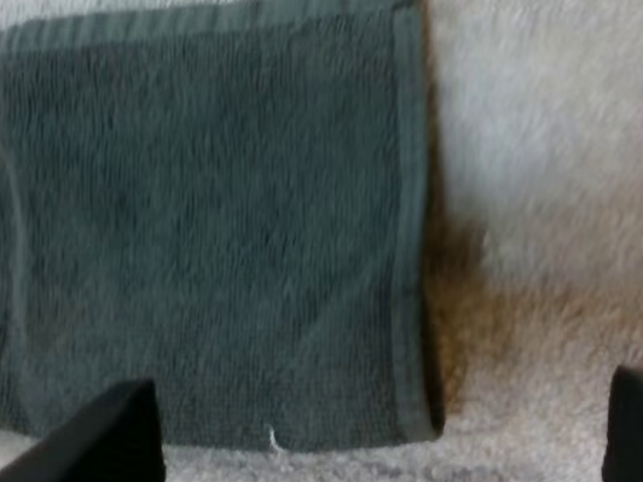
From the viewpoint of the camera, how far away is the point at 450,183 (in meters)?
0.221

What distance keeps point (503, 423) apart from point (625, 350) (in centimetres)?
4.1

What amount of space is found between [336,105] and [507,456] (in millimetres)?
118

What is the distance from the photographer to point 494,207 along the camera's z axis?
0.216 metres

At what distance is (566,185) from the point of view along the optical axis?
0.684ft

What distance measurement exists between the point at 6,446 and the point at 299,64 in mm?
192

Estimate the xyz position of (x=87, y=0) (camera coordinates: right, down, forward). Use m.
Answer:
(-0.084, -0.086, 0.268)

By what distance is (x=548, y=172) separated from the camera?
0.210 m

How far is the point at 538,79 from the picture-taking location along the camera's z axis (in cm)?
21.0

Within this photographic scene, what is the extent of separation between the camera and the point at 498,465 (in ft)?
0.720

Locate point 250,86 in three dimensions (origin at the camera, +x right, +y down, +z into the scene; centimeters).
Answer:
(-2.3, -5.0, 23.7)

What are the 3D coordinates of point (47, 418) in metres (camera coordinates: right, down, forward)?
(-0.100, 0.065, 0.275)

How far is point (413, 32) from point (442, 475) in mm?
135

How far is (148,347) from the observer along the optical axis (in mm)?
255

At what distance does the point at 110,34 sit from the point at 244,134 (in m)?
0.065

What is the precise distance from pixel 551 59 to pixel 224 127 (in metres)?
0.104

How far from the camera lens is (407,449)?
0.756 ft

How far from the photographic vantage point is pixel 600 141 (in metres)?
0.204
